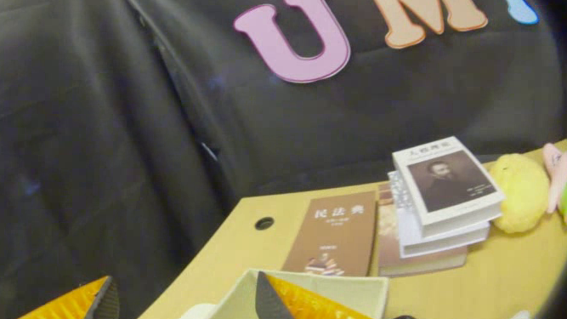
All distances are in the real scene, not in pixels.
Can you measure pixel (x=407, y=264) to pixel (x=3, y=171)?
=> Around 88.8 cm.
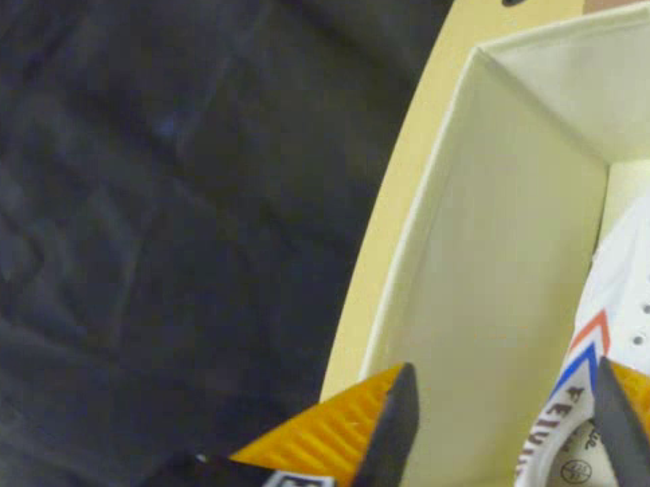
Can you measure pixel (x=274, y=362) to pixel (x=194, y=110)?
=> Around 45.0 cm.
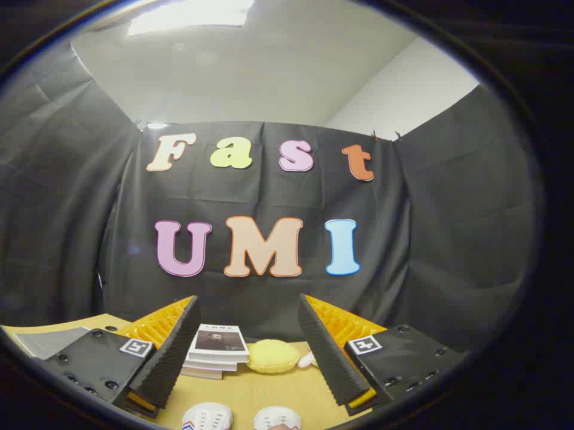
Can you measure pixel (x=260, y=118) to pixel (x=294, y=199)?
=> Around 192.9 cm.
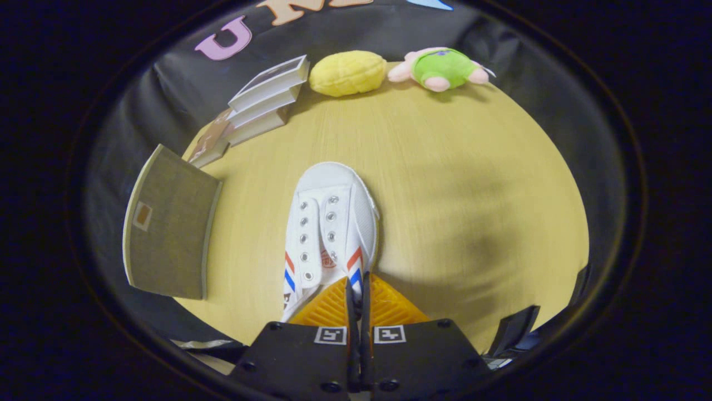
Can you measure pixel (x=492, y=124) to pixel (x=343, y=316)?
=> Around 31.8 cm.
